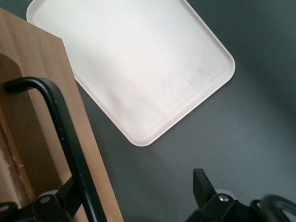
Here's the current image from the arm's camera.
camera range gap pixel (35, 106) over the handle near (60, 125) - 3.1cm
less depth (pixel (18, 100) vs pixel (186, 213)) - Pixel (18, 100)
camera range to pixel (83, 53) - 37.7cm
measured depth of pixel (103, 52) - 37.3cm
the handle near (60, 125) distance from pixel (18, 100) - 4.6cm
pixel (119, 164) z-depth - 41.0cm
